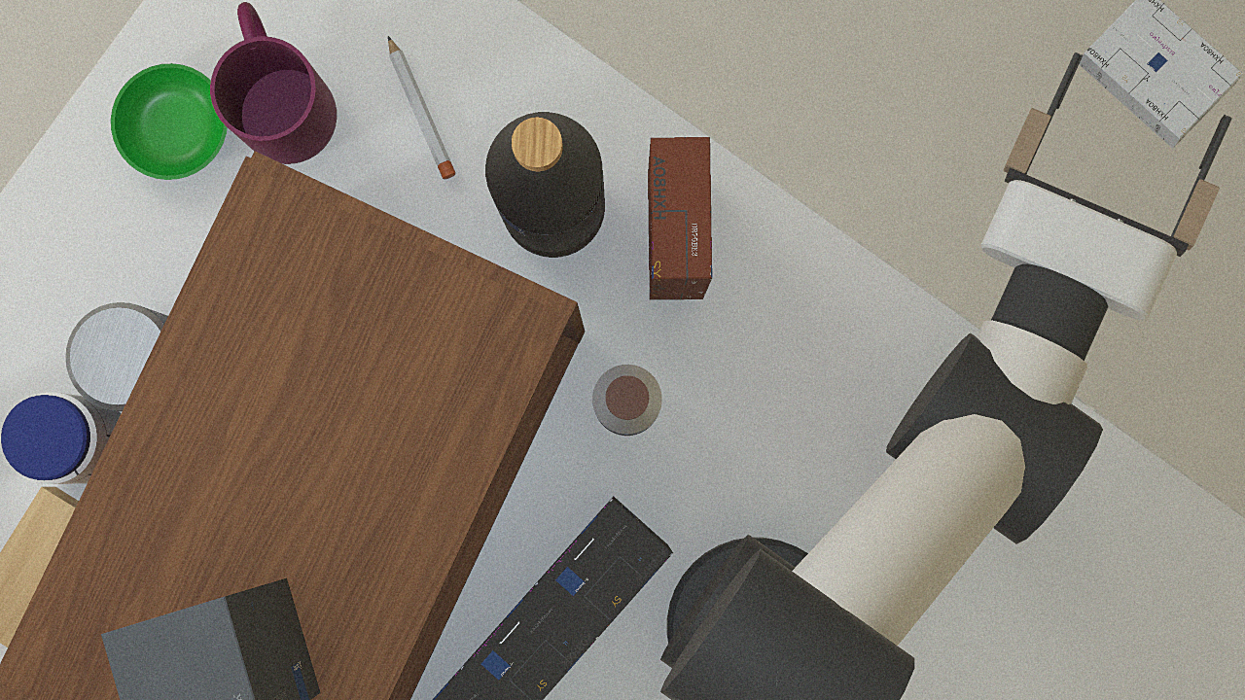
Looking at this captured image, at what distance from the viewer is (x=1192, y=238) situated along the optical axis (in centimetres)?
144.3

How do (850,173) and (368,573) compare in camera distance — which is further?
(850,173)

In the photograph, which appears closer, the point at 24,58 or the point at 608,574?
the point at 608,574

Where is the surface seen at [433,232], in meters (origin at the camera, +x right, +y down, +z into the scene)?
(-0.139, -0.086, 1.578)

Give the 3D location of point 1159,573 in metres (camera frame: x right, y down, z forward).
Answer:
(0.390, 0.162, 1.563)

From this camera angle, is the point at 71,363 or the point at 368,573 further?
the point at 71,363

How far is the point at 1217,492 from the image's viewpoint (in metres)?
2.471

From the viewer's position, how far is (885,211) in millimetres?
2490

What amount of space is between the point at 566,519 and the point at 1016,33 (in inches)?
46.04

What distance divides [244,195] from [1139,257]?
1.930 feet

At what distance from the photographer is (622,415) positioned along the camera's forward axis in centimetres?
146.9

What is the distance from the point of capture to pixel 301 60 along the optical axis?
1.506 metres

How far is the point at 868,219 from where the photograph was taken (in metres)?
2.490

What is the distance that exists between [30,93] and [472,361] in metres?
1.367

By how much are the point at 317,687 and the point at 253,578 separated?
7.6 cm

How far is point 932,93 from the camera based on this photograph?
2498 mm

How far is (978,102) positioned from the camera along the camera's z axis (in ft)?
8.194
